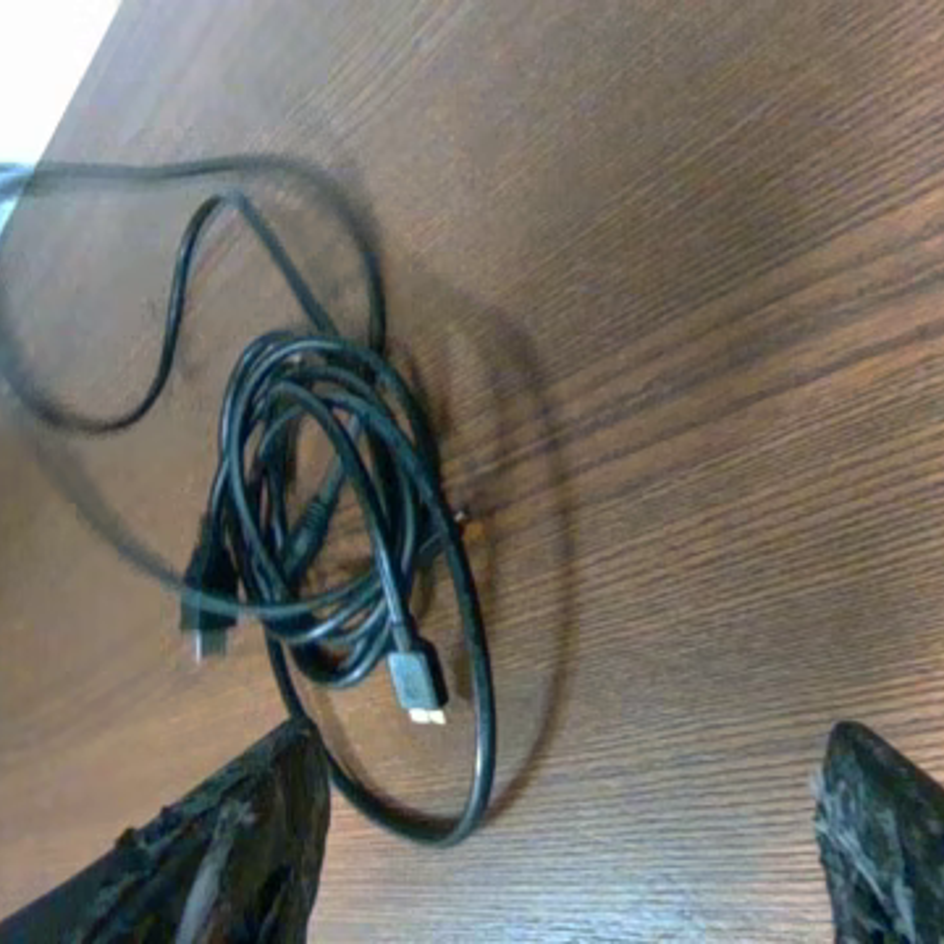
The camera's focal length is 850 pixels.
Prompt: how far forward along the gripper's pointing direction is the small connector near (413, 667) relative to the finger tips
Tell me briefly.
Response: 5.3 inches from the fingertips.

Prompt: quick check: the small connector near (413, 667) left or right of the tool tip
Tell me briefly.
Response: Going by the photo, left.

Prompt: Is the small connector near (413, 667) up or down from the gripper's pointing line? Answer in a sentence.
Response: You'd move down.

